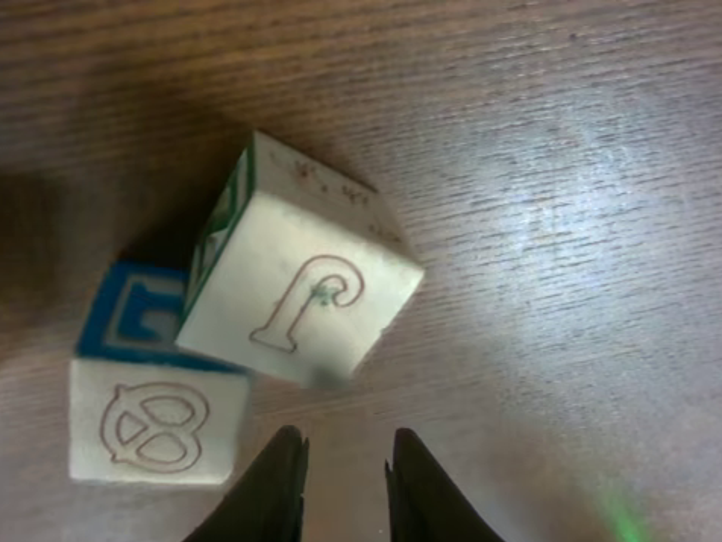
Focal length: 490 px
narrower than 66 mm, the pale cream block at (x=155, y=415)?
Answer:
Yes.
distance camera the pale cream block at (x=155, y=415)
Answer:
~85 mm.
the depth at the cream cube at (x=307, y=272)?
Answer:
~76 mm.
